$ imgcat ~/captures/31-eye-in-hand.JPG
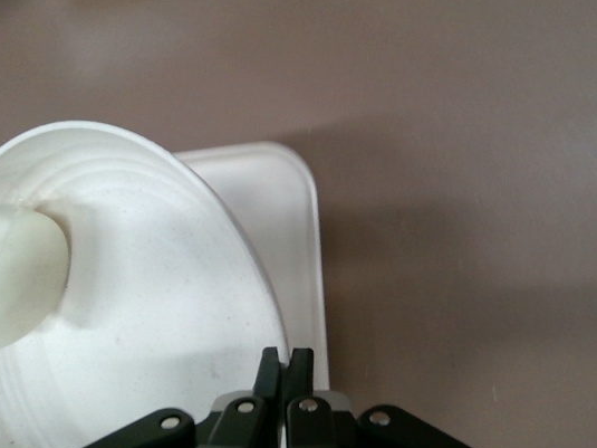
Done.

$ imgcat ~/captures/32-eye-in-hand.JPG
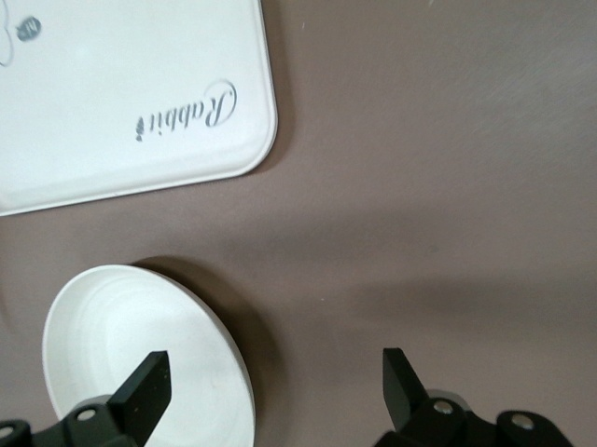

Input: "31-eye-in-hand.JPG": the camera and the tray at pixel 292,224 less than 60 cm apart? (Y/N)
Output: Y.
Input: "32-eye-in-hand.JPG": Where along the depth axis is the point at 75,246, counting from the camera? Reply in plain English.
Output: I'd say 30.4 cm.
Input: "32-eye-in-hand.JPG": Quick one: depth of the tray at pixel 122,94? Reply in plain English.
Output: Maybe 25.2 cm.
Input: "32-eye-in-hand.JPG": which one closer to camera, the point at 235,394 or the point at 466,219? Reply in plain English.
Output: The point at 466,219 sits closer.
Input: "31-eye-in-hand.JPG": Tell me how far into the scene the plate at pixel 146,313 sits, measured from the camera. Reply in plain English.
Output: The depth is 19.4 cm.
